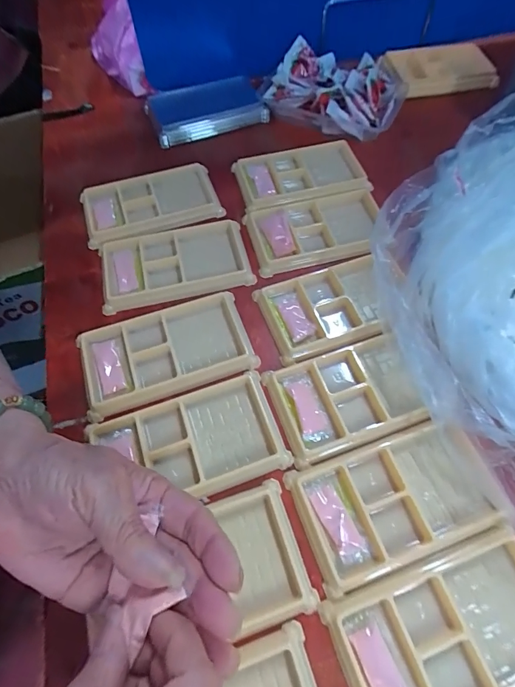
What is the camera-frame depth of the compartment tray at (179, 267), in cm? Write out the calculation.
Edges: (102, 282), (246, 251)
Actual size across the view ≈ 13.8 cm
Size in pixels = √((246 - 102)² + (282 - 251)²) = 147 px
Focal length ≈ 390 px
Depth = focal length × actual size / size in pixels = 390 × 13.8 / 147 = 36.6 cm
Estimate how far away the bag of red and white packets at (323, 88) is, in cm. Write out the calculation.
Edges: (276, 68), (397, 113)
Actual size across the view ≈ 15.6 cm
Size in pixels = √((397 - 276)² + (113 - 68)²) = 129 px
Depth = focal length × actual size / size in pixels = 390 × 15.6 / 129 = 47.2 cm
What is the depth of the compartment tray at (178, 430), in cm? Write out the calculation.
Edges: (89, 441), (261, 383)
Actual size across the view ≈ 13.4 cm
Size in pixels = √((261 - 89)² + (441 - 383)²) = 182 px
Depth = focal length × actual size / size in pixels = 390 × 13.4 / 182 = 28.7 cm
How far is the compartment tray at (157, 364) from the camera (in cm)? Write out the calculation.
Edges: (84, 380), (244, 327)
Actual size across the view ≈ 14.0 cm
Size in pixels = √((244 - 84)² + (380 - 327)²) = 169 px
Depth = focal length × actual size / size in pixels = 390 × 14.0 / 169 = 32.3 cm
